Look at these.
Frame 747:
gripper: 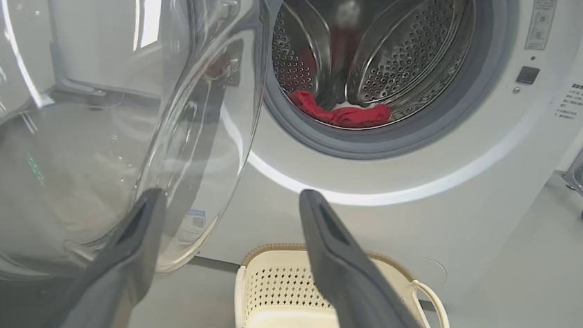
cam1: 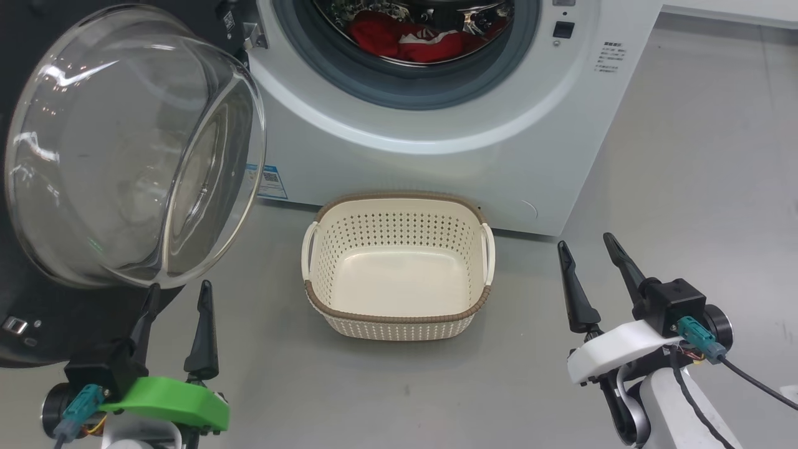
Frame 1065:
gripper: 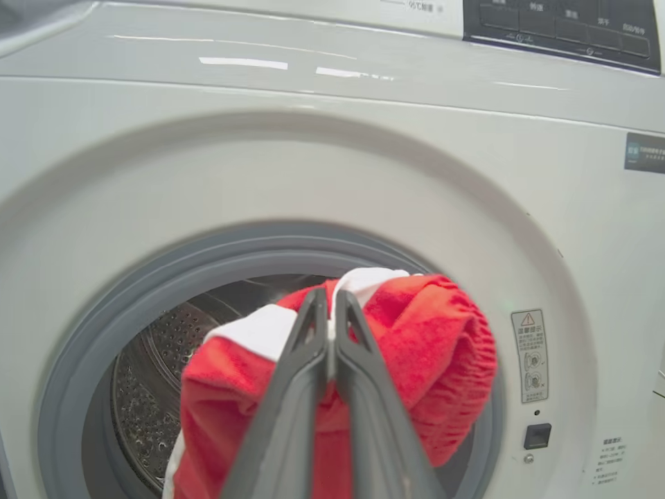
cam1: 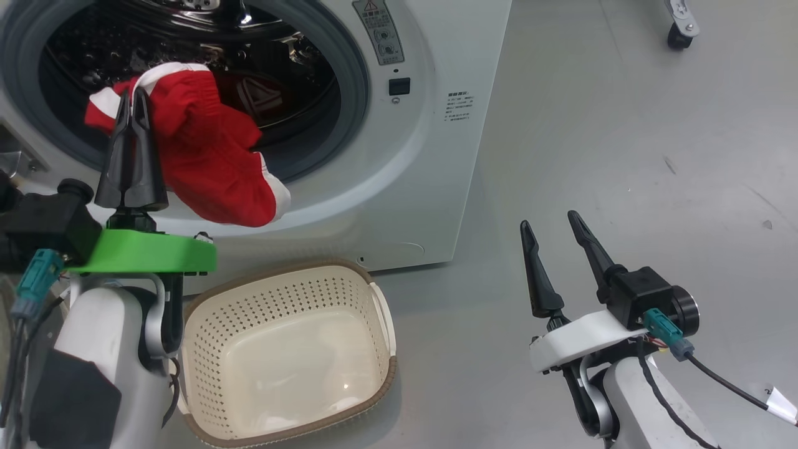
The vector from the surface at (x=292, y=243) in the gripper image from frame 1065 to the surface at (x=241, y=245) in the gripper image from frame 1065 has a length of 0.030 m.
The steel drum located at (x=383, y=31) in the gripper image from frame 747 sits 0.774 m from the camera.
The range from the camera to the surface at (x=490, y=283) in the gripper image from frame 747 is 0.804 m.
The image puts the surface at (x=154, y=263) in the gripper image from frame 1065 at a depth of 0.196 m.
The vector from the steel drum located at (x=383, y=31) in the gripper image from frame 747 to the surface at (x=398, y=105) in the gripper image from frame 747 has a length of 0.284 m.
